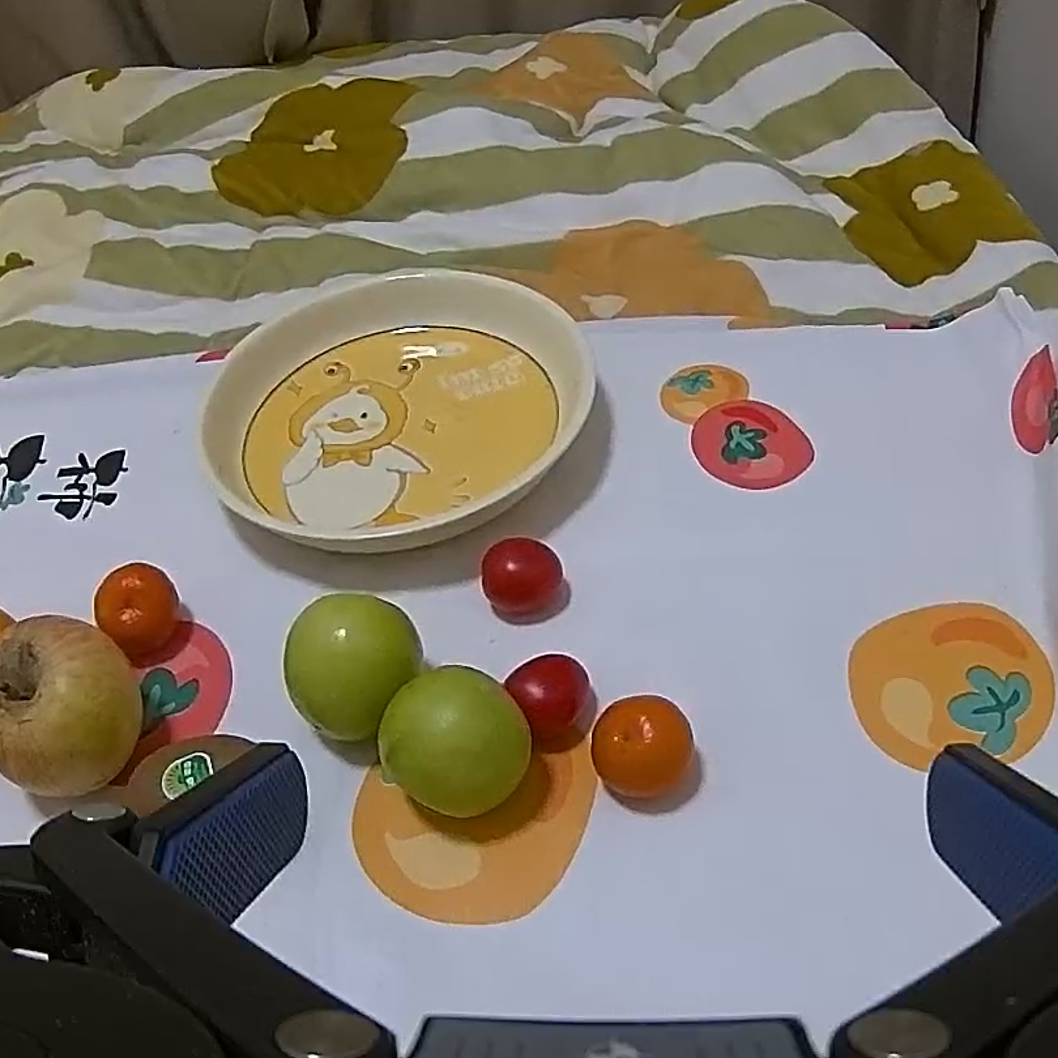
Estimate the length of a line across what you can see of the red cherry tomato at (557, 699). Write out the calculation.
True span ≈ 3.0 cm
Edges: (533, 660), (575, 729)
Span in the image = √((575 − 533)² + (729 − 660)²) = 81 px
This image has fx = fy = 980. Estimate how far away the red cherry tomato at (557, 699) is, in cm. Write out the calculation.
Depth = focal length × true span / span in the image = 980 × 3.0 / 81 = 36.3 cm
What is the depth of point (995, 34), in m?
1.281
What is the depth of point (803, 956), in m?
0.303
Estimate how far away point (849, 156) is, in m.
1.021
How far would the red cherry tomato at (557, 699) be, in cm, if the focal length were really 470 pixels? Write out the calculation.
Depth = focal length × true span / span in the image = 470 × 3.0 / 81 = 17.4 cm
